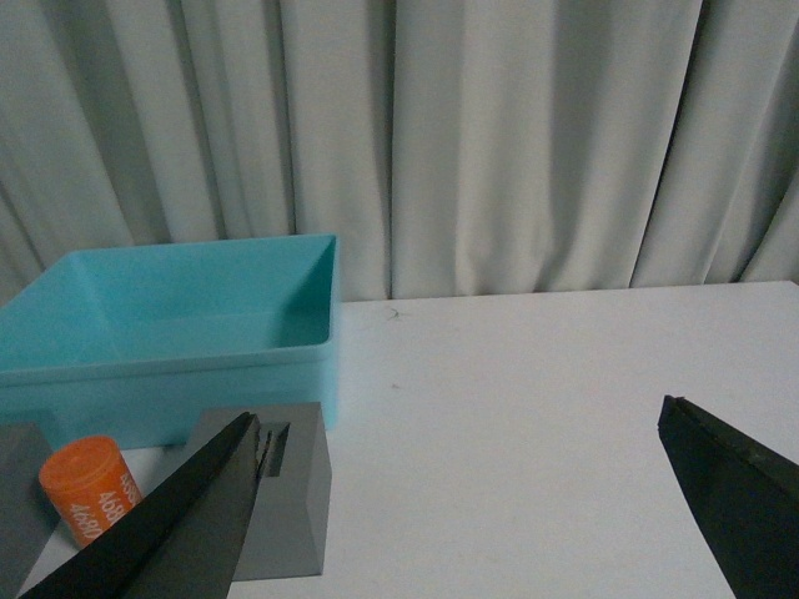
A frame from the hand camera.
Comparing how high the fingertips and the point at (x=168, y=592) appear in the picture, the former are higher.
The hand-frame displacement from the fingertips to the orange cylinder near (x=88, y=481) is 8.2 inches left, 7.3 inches down and 5.5 inches forward.
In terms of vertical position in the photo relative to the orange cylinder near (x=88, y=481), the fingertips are further up.
